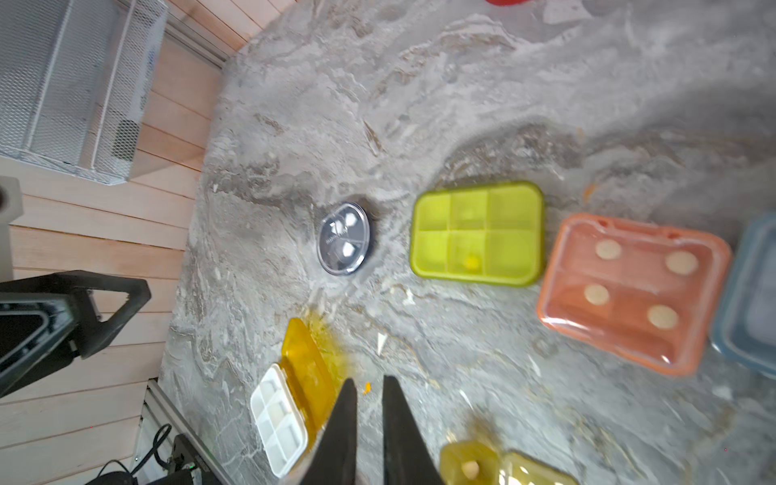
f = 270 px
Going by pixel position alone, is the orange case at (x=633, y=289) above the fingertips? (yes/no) Yes
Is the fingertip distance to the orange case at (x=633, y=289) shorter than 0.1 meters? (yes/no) No
